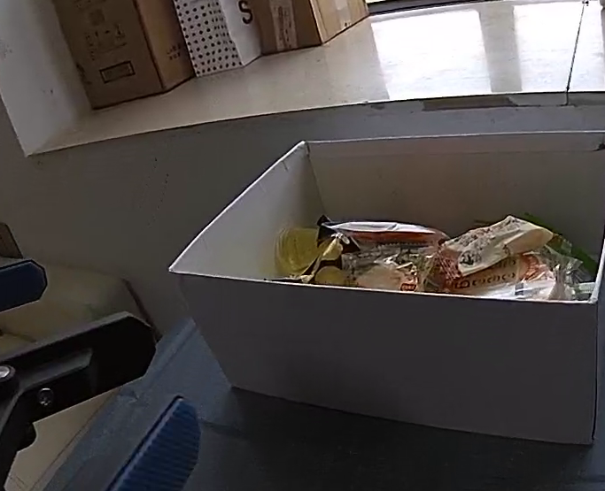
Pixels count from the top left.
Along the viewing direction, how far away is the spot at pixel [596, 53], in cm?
50
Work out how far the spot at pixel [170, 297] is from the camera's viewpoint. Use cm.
93
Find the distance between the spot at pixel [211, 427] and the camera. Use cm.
41
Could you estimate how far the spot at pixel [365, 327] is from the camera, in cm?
31
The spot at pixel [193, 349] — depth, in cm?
50
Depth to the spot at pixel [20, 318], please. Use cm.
114
